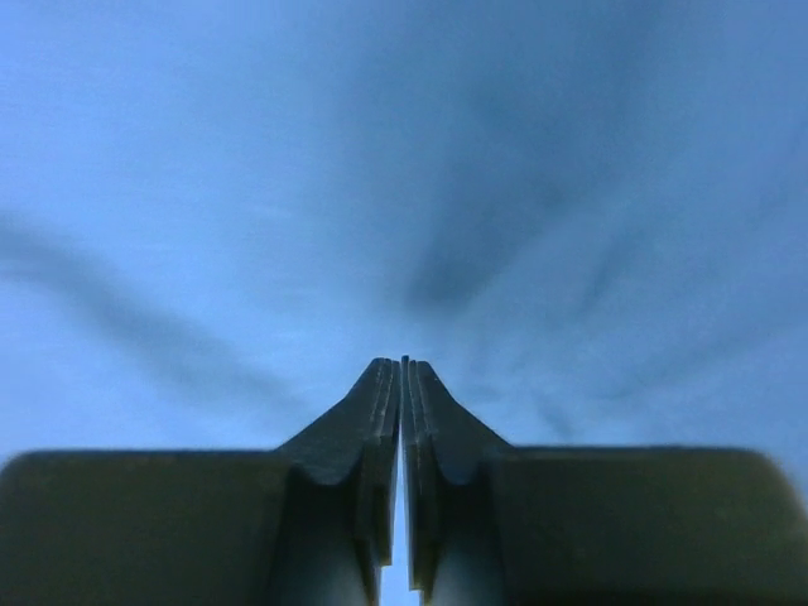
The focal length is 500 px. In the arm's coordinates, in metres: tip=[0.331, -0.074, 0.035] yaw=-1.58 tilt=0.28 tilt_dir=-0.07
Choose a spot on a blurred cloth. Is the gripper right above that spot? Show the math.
Blurred cloth: at (253, 190)
Going straight down, the gripper lands at: (391, 322)
Gap right in the image ~ -0.039 m
Gap up in the image ~ 0.047 m
Image right, in the arm's axes = (cos(yaw), sin(yaw)) = (cos(-1.58), sin(-1.58)) = (-0.009, -1.000)
Image up, in the arm's axes = (-sin(yaw), cos(yaw)) = (1.000, -0.009)
Move = gap right * image right + gap up * image up = -0.039 * (-0.009, -1.000) + 0.047 * (1.000, -0.009) = (0.047, 0.039) m
Target = tip + move = (0.331, -0.074) + (0.047, 0.039) = (0.378, -0.035) m
Distance to move = sqrt(0.047**2 + 0.039**2) = 0.061 m
Lined up (within 0.02 m)? 0.061 >= 0.02, so no
